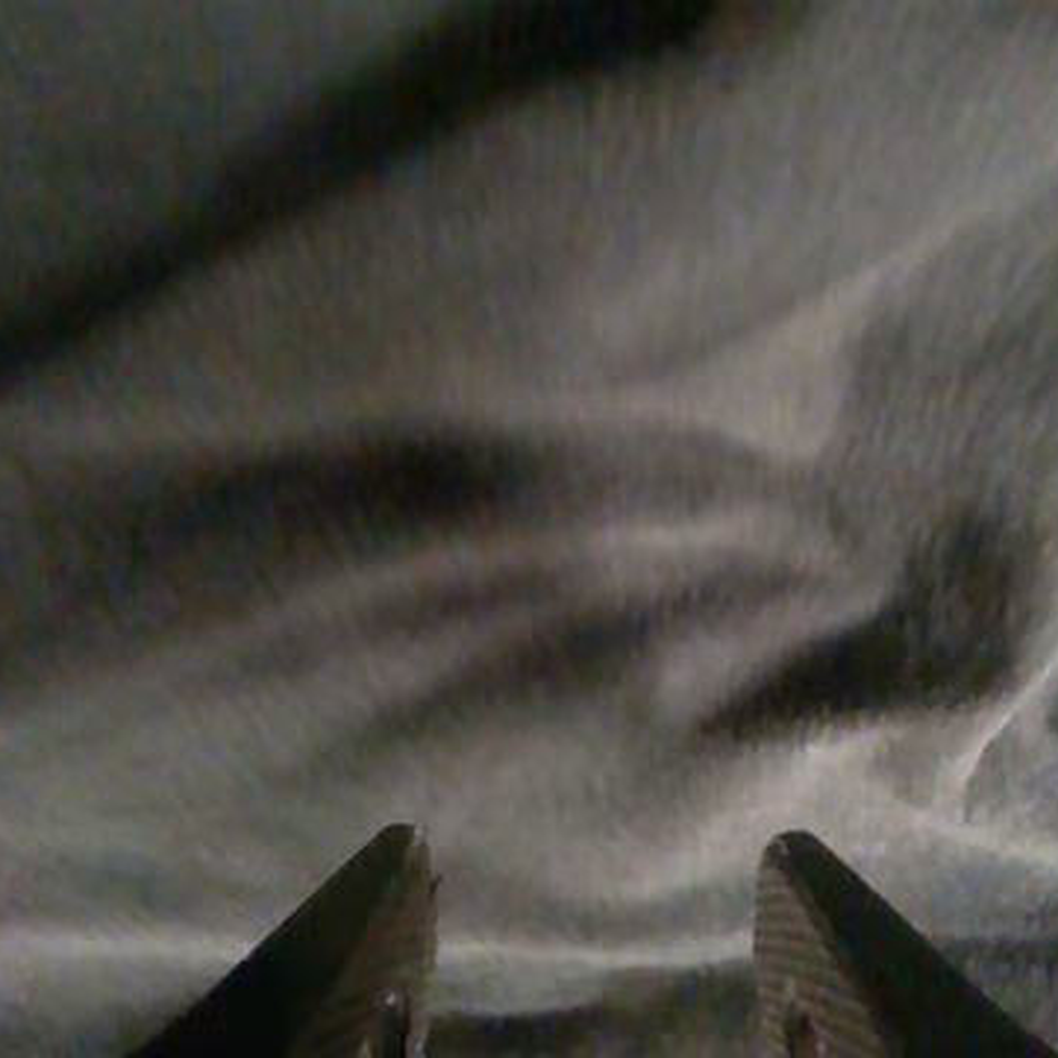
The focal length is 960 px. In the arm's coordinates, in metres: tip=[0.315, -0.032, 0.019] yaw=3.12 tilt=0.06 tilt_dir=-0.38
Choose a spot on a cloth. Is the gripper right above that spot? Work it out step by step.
Cloth: pixel (815, 415)
Spot straight below the gripper: (606, 718)
Offset right in the picture ≈ 0.022 m
Offset up in the picture ≈ 0.040 m
Picture right, in the arm's axes = (cos(yaw), sin(yaw)) = (cos(3.12), sin(3.12)) = (-1.000, 0.022)
Picture up, in the arm's axes = (-sin(yaw), cos(yaw)) = (-0.022, -1.000)
Move = offset right · picture right + offset up · picture up = 0.022 · (-1.000, 0.022) + 0.040 · (-0.022, -1.000) = (-0.023, -0.040) m
New position = tip + move = (0.315, -0.032) + (-0.023, -0.040) = (0.292, -0.072) m
Length of the move = √((-0.023)² + (-0.040)²) = 0.046 m
Lined up (within 0.02 m)? 0.046 ≥ 0.02, so no
